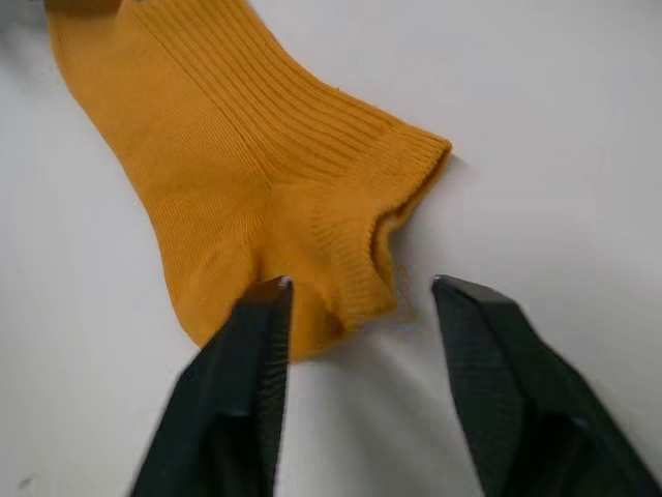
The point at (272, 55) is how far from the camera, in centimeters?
14.6 centimetres, roughly.
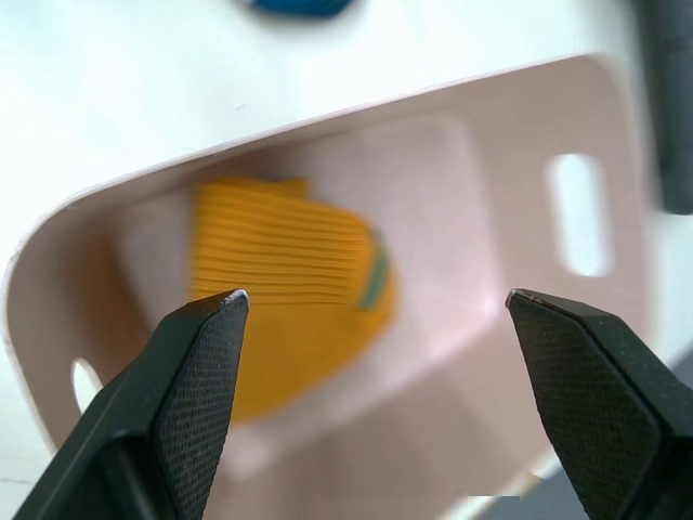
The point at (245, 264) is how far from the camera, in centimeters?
16.8 centimetres, roughly.
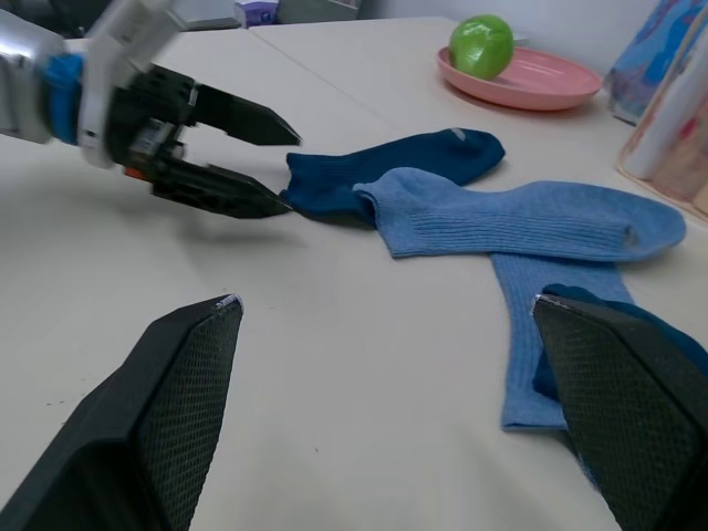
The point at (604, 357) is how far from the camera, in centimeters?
7.5 centimetres, roughly.
